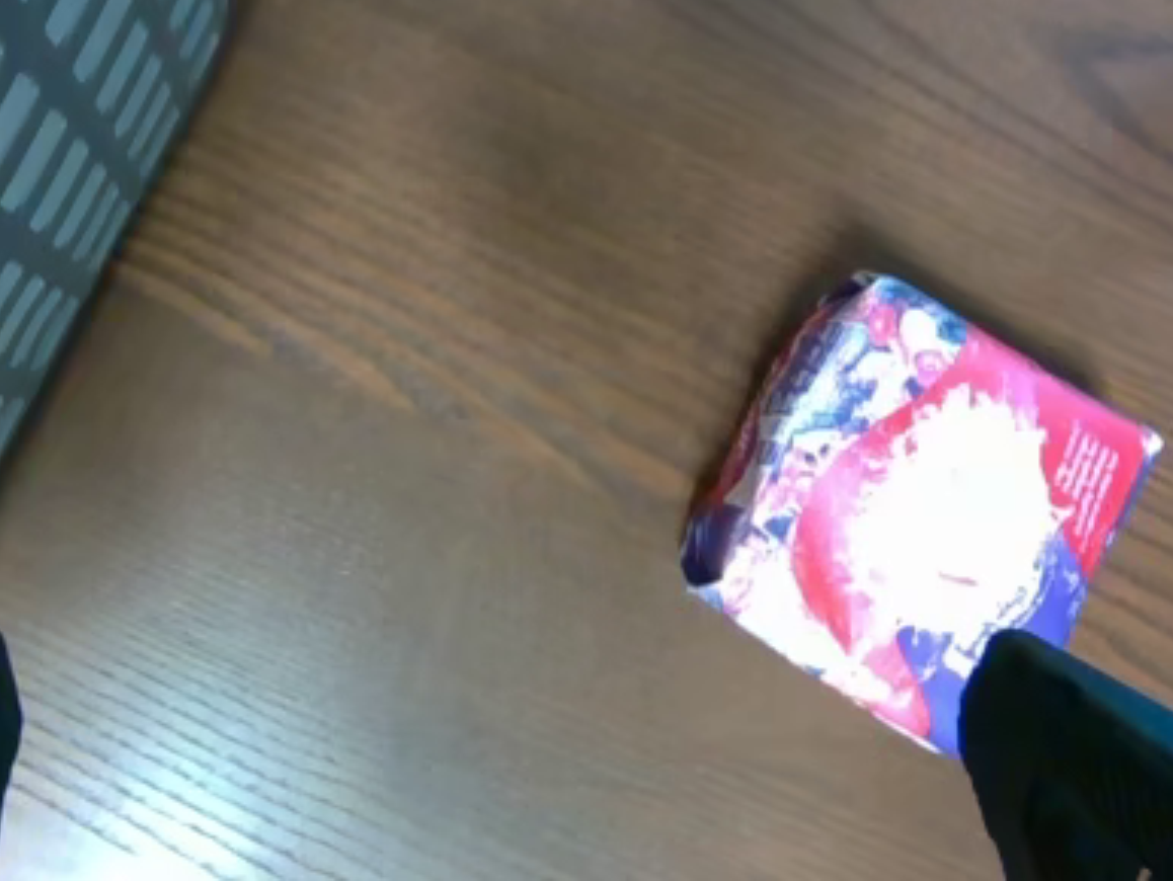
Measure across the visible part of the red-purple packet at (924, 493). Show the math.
Real size ≈ 12.9 cm
Endpoints: (818, 672), (1010, 351)
Size in pixels = √((1010 - 818)² + (672 - 351)²) = 374 px
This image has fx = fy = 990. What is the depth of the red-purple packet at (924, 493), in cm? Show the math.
Distance = focal length · real size / size in pixels = 990 · 12.9 / 374 = 34.1 cm
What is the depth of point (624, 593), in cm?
37.4
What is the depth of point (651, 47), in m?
0.411
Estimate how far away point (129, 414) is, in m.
0.372
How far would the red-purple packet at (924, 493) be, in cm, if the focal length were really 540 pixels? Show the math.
Distance = focal length · real size / size in pixels = 540 · 12.9 / 374 = 18.6 cm
